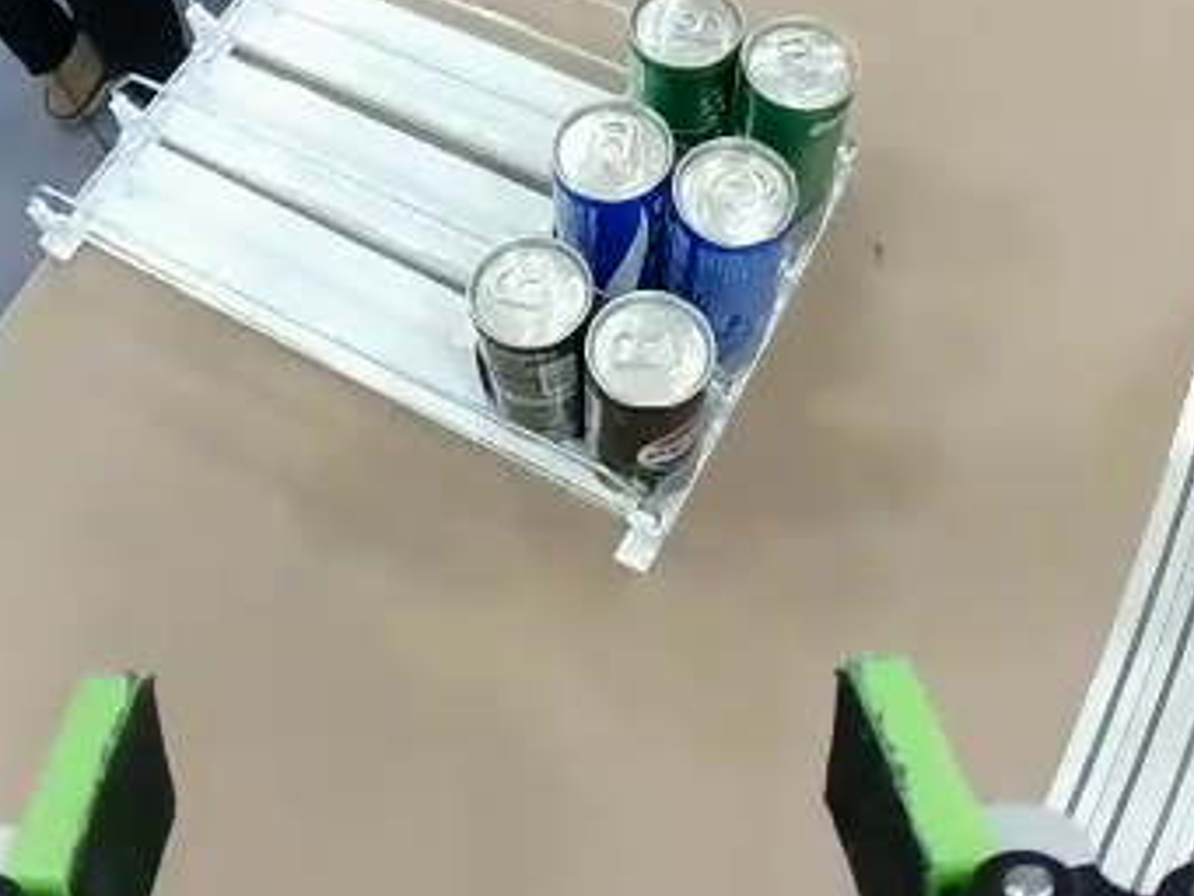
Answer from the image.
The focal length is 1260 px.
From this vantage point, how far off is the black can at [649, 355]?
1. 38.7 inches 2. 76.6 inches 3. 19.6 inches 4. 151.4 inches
3
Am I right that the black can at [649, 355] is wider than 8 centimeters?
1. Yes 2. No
2
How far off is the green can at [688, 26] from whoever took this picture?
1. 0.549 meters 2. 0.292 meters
1
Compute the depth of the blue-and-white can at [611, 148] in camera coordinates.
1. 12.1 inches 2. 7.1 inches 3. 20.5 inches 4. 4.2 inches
3
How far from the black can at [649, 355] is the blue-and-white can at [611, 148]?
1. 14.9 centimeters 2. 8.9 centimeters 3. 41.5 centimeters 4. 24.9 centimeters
2
